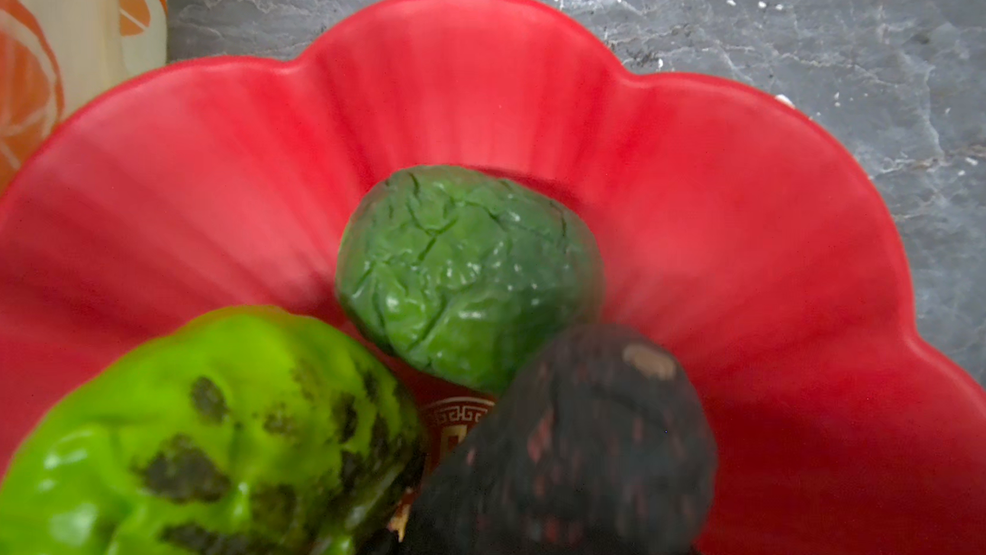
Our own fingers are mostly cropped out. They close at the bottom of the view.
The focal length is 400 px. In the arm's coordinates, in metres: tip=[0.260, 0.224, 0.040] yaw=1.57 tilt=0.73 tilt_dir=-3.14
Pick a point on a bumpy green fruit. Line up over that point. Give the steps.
Bumpy green fruit: at (469, 266)
Spot straight below the gripper: (526, 546)
Error right in the picture ~ -0.013 m
Error up in the picture ~ 0.059 m
Picture right, in the arm's axes = (cos(yaw), sin(yaw)) = (cos(1.57), sin(1.57)) = (0.001, 1.000)
Picture up, in the arm's axes = (-sin(yaw), cos(yaw)) = (-1.000, 0.001)
Move = error right * picture right + error up * picture up = -0.013 * (0.001, 1.000) + 0.059 * (-1.000, 0.001) = (-0.059, -0.013) m
Target = tip + move = (0.260, 0.224) + (-0.059, -0.013) = (0.201, 0.211) m
Length of the move = sqrt((-0.059)**2 + (-0.013)**2) = 0.060 m
Already lined up (within 0.02 m)? 0.060 >= 0.02, so no
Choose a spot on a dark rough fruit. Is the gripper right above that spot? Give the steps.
Dark rough fruit: at (556, 520)
Spot straight below the gripper: (526, 546)
Error right in the picture ~ 0.005 m
Error up in the picture ~ 0.011 m
Picture right, in the arm's axes = (cos(yaw), sin(yaw)) = (cos(1.57), sin(1.57)) = (0.001, 1.000)
Picture up, in the arm's axes = (-sin(yaw), cos(yaw)) = (-1.000, 0.001)
Move = error right * picture right + error up * picture up = 0.005 * (0.001, 1.000) + 0.011 * (-1.000, 0.001) = (-0.011, 0.005) m
Target = tip + move = (0.260, 0.224) + (-0.011, 0.005) = (0.249, 0.229) m
Length of the move = sqrt((-0.011)**2 + 0.005**2) = 0.012 m
Lined up (within 0.02 m)? 0.012 < 0.02, so yes
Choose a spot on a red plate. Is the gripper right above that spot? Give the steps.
Red plate: at (892, 537)
Spot straight below the gripper: (526, 546)
Error right in the picture ~ 0.092 m
Error up in the picture ~ -0.001 m
Picture right, in the arm's axes = (cos(yaw), sin(yaw)) = (cos(1.57), sin(1.57)) = (0.001, 1.000)
Picture up, in the arm's axes = (-sin(yaw), cos(yaw)) = (-1.000, 0.001)
Move = error right * picture right + error up * picture up = 0.092 * (0.001, 1.000) + (-0.001) * (-1.000, 0.001) = (0.001, 0.092) m
Target = tip + move = (0.260, 0.224) + (0.001, 0.092) = (0.261, 0.316) m
Length of the move = sqrt(0.001**2 + 0.092**2) = 0.092 m
Lined up (within 0.02 m)? 0.092 >= 0.02, so no
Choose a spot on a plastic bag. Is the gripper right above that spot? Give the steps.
Plastic bag: at (75, 19)
Spot straight below the gripper: (526, 546)
Error right in the picture ~ -0.135 m
Error up in the picture ~ 0.138 m
Picture right, in the arm's axes = (cos(yaw), sin(yaw)) = (cos(1.57), sin(1.57)) = (0.001, 1.000)
Picture up, in the arm's axes = (-sin(yaw), cos(yaw)) = (-1.000, 0.001)
Move = error right * picture right + error up * picture up = -0.135 * (0.001, 1.000) + 0.138 * (-1.000, 0.001) = (-0.138, -0.135) m
Target = tip + move = (0.260, 0.224) + (-0.138, -0.135) = (0.122, 0.089) m
Length of the move = sqrt((-0.138)**2 + (-0.135)**2) = 0.193 m
Lined up (within 0.02 m)? 0.193 >= 0.02, so no
